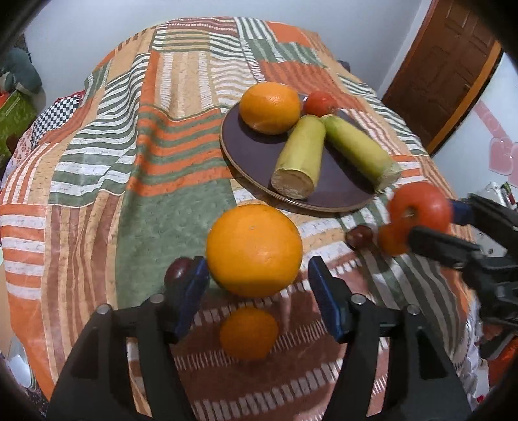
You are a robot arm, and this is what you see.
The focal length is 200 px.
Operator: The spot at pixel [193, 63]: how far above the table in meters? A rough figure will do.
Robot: 0.03 m.
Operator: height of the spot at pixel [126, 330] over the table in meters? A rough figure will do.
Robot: 0.06 m.
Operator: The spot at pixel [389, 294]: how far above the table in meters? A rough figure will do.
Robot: 0.00 m.
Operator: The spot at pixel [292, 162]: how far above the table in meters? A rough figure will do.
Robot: 0.04 m.
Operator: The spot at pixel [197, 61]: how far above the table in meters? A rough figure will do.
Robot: 0.03 m.
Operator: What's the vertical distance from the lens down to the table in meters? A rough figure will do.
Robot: 0.14 m.
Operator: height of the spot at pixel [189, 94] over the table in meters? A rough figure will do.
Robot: 0.00 m.
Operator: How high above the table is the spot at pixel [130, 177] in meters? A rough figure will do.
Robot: 0.02 m.
